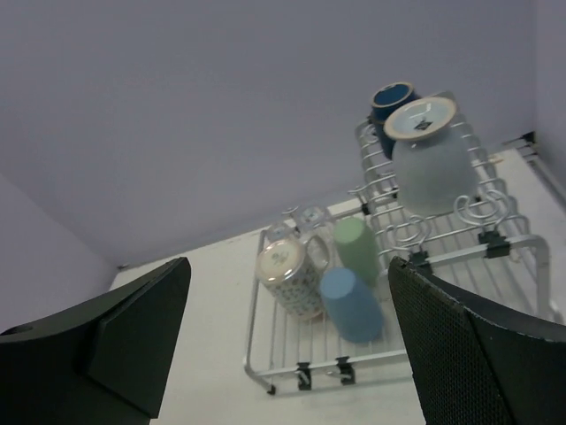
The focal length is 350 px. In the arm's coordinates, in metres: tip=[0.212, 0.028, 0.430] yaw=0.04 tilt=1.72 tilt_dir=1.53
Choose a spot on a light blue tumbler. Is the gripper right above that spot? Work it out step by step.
Light blue tumbler: at (350, 303)
Where the gripper would land: below the image
Error right in the image: about -0.052 m
Error up in the image: about 0.175 m
Image right, in the arm's axes = (cos(yaw), sin(yaw)) = (cos(0.04), sin(0.04)) = (0.999, 0.040)
Image up, in the arm's axes = (-sin(yaw), cos(yaw)) = (-0.040, 0.999)
Move = error right * image right + error up * image up = -0.052 * (0.999, 0.040) + 0.175 * (-0.040, 0.999) = (-0.059, 0.173) m
Target = tip + move = (0.212, 0.028) + (-0.059, 0.173) = (0.153, 0.201) m
Length of the move = sqrt((-0.059)^2 + 0.173^2) = 0.183 m
Lined up (within 0.02 m)? 0.183 >= 0.02, so no
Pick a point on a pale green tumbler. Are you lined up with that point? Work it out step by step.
Pale green tumbler: at (355, 241)
Where the gripper would land: below the image
Error right in the image: about -0.027 m
Error up in the image: about 0.267 m
Image right, in the arm's axes = (cos(yaw), sin(yaw)) = (cos(0.04), sin(0.04)) = (0.999, 0.040)
Image up, in the arm's axes = (-sin(yaw), cos(yaw)) = (-0.040, 0.999)
Move = error right * image right + error up * image up = -0.027 * (0.999, 0.040) + 0.267 * (-0.040, 0.999) = (-0.038, 0.266) m
Target = tip + move = (0.212, 0.028) + (-0.038, 0.266) = (0.174, 0.294) m
Length of the move = sqrt((-0.038)^2 + 0.266^2) = 0.269 m
Lined up (within 0.02 m)? 0.269 >= 0.02, so no
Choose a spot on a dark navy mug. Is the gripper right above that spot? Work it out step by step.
Dark navy mug: at (395, 95)
Where the gripper would land: below the image
Error right in the image: about 0.092 m
Error up in the image: about 0.303 m
Image right, in the arm's axes = (cos(yaw), sin(yaw)) = (cos(0.04), sin(0.04)) = (0.999, 0.040)
Image up, in the arm's axes = (-sin(yaw), cos(yaw)) = (-0.040, 0.999)
Move = error right * image right + error up * image up = 0.092 * (0.999, 0.040) + 0.303 * (-0.040, 0.999) = (0.080, 0.306) m
Target = tip + move = (0.212, 0.028) + (0.080, 0.306) = (0.292, 0.334) m
Length of the move = sqrt(0.080^2 + 0.306^2) = 0.316 m
Lined up (within 0.02 m)? 0.316 >= 0.02, so no
